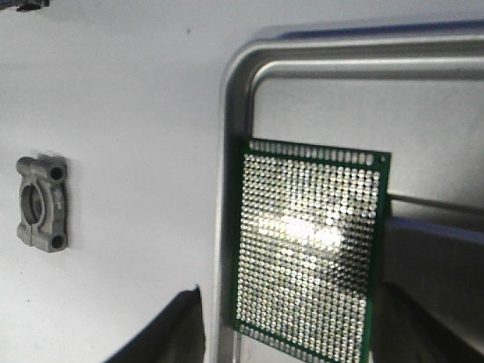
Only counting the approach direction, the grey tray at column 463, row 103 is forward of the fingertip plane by 2.4 centimeters.
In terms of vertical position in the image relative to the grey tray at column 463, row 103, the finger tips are further down.
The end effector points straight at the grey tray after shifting 4.8 centimeters to the right and 5.4 centimeters up.
